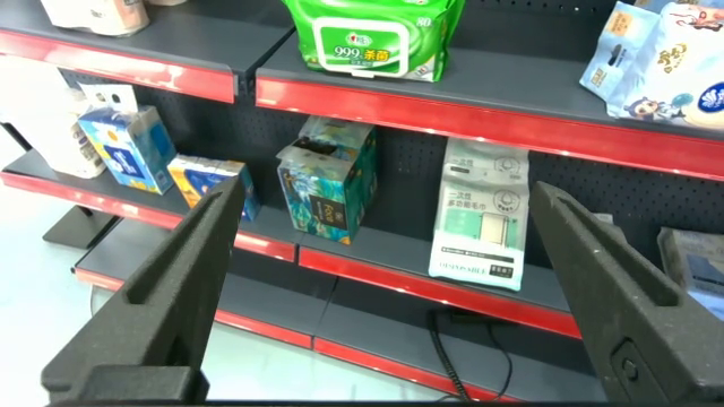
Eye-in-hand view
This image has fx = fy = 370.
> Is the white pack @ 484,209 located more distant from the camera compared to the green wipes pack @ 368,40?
Yes
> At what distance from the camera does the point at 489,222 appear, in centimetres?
71.0 centimetres
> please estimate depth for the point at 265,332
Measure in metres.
1.015 metres
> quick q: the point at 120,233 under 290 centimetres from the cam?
Yes
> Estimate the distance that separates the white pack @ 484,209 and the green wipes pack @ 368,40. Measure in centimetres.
41.4 centimetres
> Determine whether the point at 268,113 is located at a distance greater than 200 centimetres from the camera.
No
